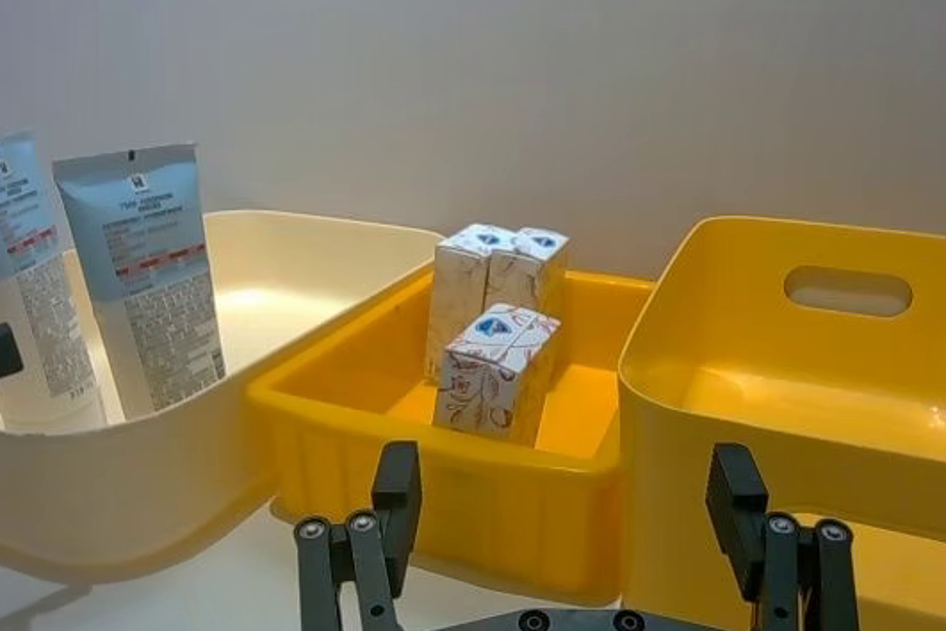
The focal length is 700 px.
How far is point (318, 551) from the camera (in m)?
0.140
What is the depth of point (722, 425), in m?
0.218
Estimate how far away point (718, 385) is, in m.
0.497
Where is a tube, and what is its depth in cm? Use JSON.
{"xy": [130, 200], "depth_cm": 32.3}
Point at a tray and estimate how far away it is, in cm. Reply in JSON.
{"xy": [522, 516], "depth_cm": 29.7}
